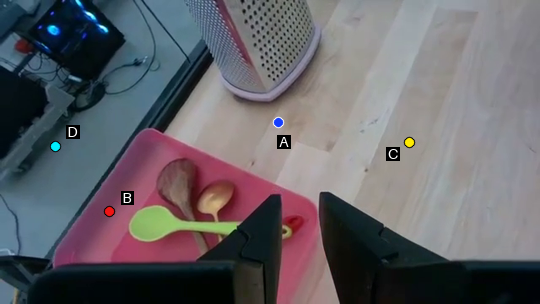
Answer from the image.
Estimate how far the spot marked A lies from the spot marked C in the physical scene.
The distance is about 6.5 inches.
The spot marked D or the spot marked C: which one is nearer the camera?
The closer one is the spot marked C.
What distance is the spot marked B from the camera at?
Its depth is about 14.7 inches.
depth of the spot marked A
Looks like 14.8 inches.
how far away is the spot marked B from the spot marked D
Somewhere around 85.7 inches.
